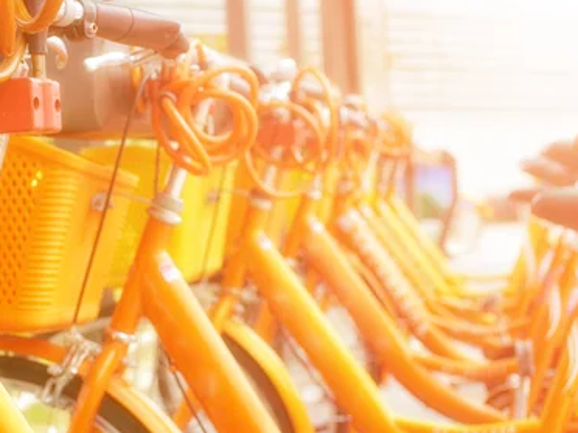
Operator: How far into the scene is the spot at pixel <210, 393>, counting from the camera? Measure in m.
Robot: 1.95 m
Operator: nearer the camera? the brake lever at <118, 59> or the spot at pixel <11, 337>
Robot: the brake lever at <118, 59>
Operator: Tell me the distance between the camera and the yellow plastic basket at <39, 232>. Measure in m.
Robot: 1.95 m
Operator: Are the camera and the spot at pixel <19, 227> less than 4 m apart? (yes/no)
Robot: yes
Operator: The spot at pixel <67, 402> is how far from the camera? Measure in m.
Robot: 1.99 m
